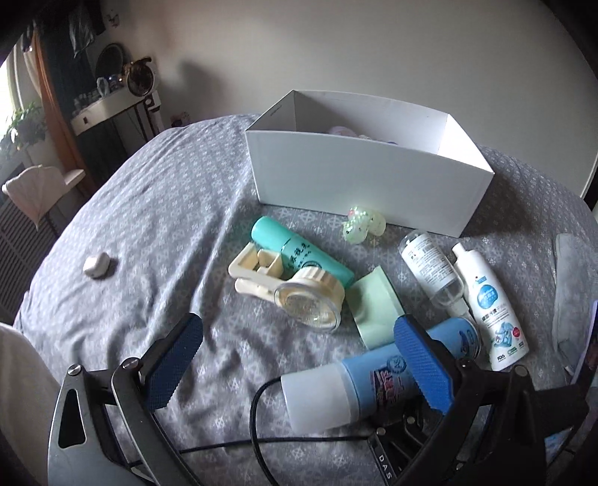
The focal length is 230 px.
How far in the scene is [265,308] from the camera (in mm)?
226

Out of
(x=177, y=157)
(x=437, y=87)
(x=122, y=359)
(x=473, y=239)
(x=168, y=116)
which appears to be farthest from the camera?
(x=168, y=116)

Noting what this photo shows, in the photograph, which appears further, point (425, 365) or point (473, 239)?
point (473, 239)

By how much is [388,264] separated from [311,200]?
121mm

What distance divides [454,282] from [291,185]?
0.714ft

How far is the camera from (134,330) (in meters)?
0.201

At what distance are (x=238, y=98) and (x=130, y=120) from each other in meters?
0.888

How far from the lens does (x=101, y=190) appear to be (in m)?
0.432

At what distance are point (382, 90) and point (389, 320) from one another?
1.070 meters

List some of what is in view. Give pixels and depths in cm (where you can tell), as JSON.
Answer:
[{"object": "translucent speckled toy", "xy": [362, 224], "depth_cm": 25.2}, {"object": "white cardboard box", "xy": [358, 179], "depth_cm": 23.4}, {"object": "grey patterned cloth", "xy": [157, 209], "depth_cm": 33.4}, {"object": "clear round jar", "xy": [287, 291]}, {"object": "pale green cup", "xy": [376, 302], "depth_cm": 17.4}, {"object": "teal tube", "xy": [299, 250], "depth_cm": 23.2}]

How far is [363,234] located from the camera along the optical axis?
257mm

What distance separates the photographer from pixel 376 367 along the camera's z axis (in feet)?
0.456

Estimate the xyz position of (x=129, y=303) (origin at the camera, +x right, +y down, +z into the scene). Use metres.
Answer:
(-0.206, 0.071, 0.222)

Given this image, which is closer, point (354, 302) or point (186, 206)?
point (354, 302)

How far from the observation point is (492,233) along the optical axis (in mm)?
255

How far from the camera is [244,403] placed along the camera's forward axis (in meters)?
0.162

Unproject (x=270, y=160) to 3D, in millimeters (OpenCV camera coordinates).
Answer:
(-30, -100, 253)

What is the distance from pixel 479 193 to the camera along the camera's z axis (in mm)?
190
